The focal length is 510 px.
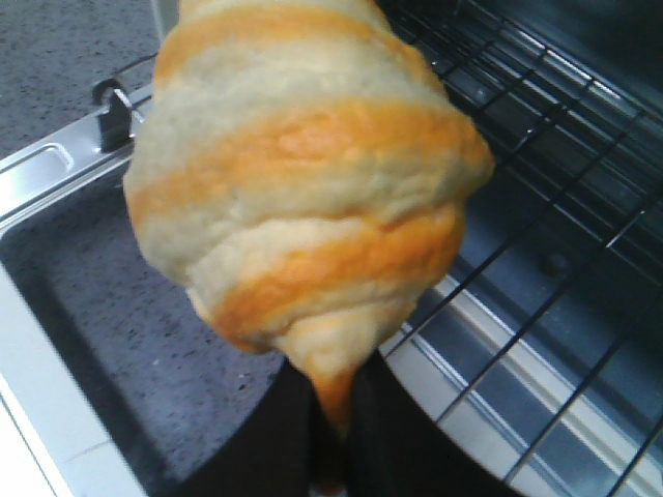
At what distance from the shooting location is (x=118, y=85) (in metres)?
0.242

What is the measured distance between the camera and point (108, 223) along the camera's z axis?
246 millimetres

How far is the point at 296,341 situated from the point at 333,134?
4.1 centimetres

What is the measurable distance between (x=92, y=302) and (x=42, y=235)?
3.8cm

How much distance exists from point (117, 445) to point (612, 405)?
0.185 meters

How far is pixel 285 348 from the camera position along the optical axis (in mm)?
101

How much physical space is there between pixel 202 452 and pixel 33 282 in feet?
0.324

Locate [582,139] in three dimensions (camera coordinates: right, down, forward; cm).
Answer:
(13.8, -5.5, 28.6)

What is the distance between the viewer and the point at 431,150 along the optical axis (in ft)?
0.359

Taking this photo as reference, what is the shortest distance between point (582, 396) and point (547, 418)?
0.059 feet

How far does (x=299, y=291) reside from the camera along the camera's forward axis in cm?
9.7

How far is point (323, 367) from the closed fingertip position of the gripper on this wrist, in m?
0.024

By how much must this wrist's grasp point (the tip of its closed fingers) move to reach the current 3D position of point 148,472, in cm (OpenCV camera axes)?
(-6.5, 4.9, 5.9)

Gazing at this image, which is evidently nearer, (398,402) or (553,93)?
(398,402)

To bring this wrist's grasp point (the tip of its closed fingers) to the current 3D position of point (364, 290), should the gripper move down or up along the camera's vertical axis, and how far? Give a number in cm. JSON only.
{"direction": "up", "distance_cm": 2.1}

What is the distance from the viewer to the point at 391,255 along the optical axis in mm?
107

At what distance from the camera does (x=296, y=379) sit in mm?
92

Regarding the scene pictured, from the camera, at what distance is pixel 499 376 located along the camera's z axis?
0.663 ft

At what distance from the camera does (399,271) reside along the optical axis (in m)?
0.108

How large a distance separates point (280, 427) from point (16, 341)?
158mm

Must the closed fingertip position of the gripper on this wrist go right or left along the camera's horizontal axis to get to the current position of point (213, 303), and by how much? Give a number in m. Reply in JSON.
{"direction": "left", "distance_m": 0.026}

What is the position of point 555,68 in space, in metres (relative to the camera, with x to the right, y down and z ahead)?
(0.130, -0.100, 0.302)

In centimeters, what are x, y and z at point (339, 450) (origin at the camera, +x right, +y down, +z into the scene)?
(0.1, 4.1, 9.7)

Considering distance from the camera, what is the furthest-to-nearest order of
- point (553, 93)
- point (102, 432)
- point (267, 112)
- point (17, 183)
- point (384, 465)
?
point (553, 93) → point (17, 183) → point (102, 432) → point (267, 112) → point (384, 465)

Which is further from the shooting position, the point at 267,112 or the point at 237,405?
the point at 237,405

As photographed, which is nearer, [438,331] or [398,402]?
[398,402]

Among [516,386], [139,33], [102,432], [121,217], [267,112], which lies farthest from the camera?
[139,33]
